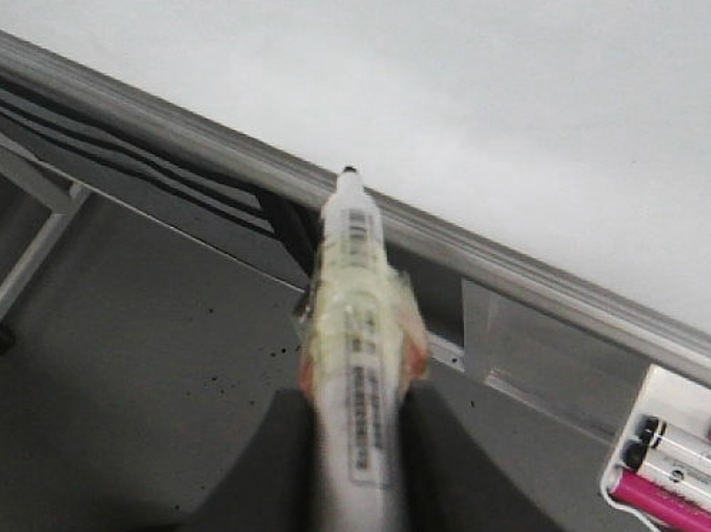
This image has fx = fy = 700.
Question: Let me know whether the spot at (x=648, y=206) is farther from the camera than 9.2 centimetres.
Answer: Yes

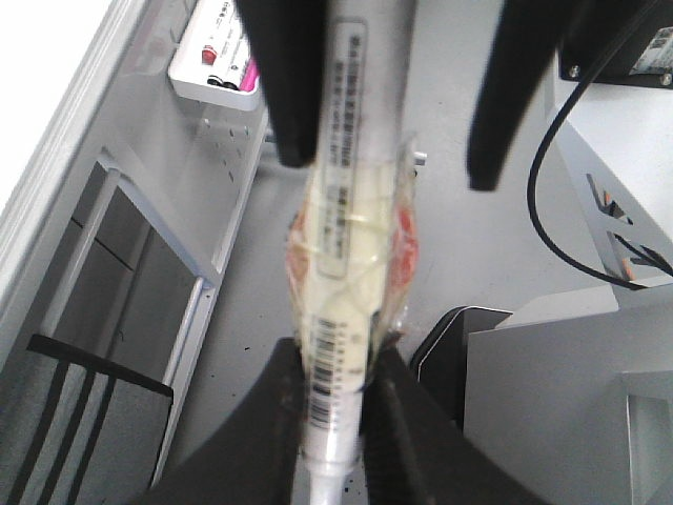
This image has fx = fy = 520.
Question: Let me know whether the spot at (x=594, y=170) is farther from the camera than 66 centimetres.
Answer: No

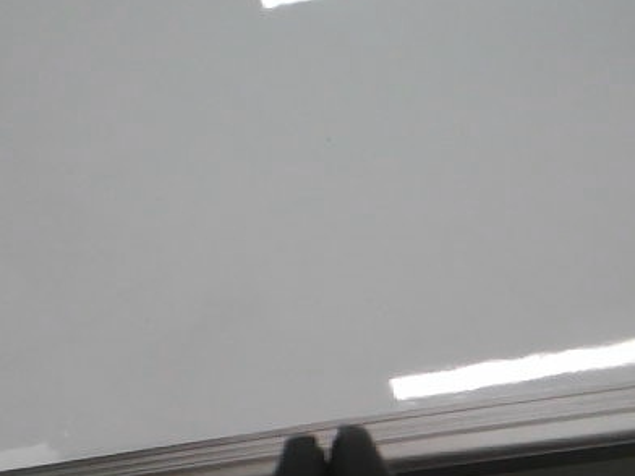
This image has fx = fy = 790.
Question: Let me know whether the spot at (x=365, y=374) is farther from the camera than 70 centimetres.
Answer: No

